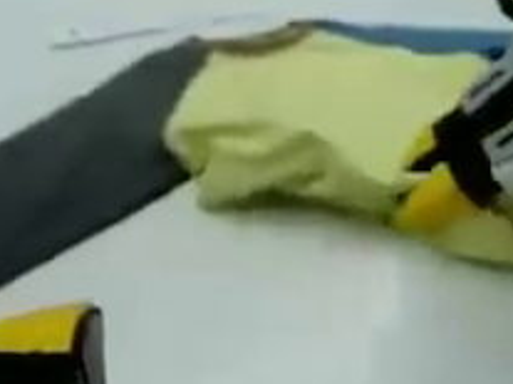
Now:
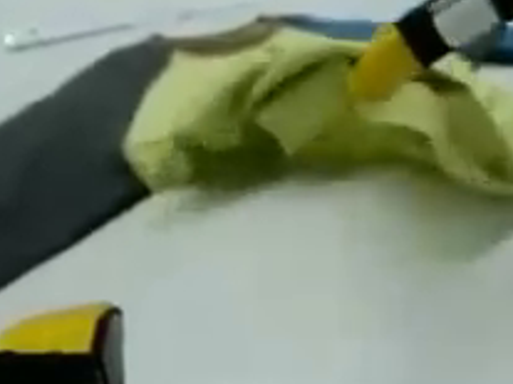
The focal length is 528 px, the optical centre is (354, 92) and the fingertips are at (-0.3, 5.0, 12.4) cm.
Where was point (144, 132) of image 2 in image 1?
[185, 122]
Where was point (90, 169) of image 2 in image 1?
[132, 159]
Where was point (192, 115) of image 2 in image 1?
[230, 109]
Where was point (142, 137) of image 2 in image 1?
[183, 127]
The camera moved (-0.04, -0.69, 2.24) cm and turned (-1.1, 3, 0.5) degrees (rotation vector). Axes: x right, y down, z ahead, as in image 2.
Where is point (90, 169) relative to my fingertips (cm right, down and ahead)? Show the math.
Match in image 1: (132, 159)
Lens distortion: too large to triangulate
Depth ≈ 29.1 cm
Right of the camera ≈ -16.1 cm
Down from the camera ≈ 4.7 cm
From the fingertips = (right, down, depth) - fingertips = (-16.1, 4.7, 29.1) - (-0.3, 5.0, 12.4) = (-15.8, -0.3, 16.7) cm
Is that point where the fingertips would close? no
